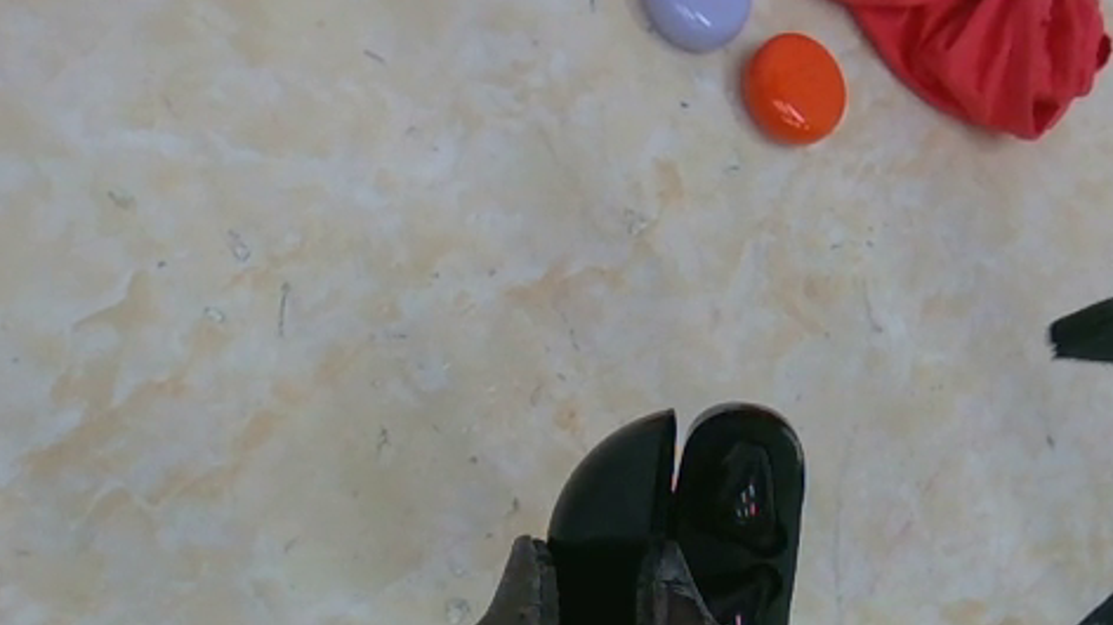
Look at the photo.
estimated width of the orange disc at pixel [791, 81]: 47 mm
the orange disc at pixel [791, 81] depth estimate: 398 mm
